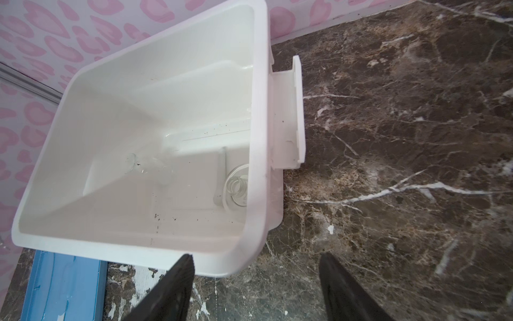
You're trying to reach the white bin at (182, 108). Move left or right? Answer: Left.
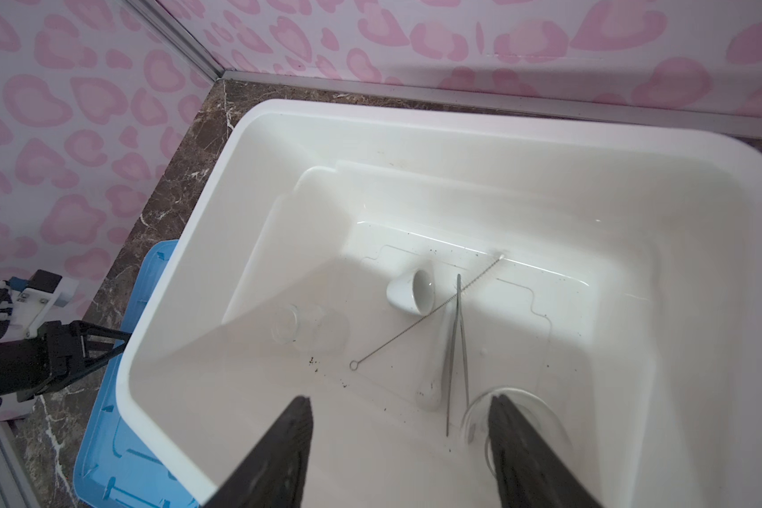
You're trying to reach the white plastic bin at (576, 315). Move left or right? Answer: Right.
